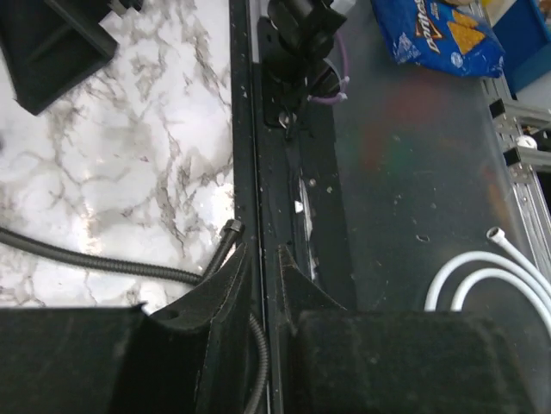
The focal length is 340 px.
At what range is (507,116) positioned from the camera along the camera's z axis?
68.0 cm

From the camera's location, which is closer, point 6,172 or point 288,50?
point 6,172

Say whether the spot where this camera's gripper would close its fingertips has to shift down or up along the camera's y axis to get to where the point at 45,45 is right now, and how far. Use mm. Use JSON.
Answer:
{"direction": "up", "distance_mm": 109}

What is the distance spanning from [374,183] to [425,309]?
19.4cm

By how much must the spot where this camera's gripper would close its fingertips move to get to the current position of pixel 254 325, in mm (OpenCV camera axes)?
(-20, 109, 228)

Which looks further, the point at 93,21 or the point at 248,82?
the point at 248,82

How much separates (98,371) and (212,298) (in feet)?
0.190

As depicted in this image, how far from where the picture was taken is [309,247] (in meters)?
0.440

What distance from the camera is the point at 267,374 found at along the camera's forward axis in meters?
0.372

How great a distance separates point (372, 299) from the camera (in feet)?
1.475

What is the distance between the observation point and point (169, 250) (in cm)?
37.9

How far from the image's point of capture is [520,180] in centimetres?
64.2

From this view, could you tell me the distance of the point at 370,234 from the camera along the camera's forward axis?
1.583ft

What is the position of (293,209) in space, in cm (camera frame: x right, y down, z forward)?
(2.1, -0.3, 45.3)

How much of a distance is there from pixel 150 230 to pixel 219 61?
26.8 centimetres

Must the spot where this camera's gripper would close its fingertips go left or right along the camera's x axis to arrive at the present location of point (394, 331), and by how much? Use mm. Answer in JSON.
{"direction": "right", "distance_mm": 18}

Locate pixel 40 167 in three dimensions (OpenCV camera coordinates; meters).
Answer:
(-0.255, -0.046, 0.358)

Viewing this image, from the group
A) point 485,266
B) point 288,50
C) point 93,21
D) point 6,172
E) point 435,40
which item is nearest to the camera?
point 93,21

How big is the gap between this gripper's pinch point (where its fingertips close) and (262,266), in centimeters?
27.0

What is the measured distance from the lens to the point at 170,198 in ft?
1.306

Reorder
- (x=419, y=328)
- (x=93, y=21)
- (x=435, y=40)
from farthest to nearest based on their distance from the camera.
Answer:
(x=435, y=40) > (x=93, y=21) > (x=419, y=328)

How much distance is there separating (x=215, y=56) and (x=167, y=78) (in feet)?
0.273

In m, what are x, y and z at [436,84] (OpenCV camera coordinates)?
(0.310, -0.247, 0.652)

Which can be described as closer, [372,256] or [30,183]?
[30,183]

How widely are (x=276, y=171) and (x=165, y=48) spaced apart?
0.228 metres

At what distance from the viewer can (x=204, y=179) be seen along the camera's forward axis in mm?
420

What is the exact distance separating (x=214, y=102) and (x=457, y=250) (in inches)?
17.07
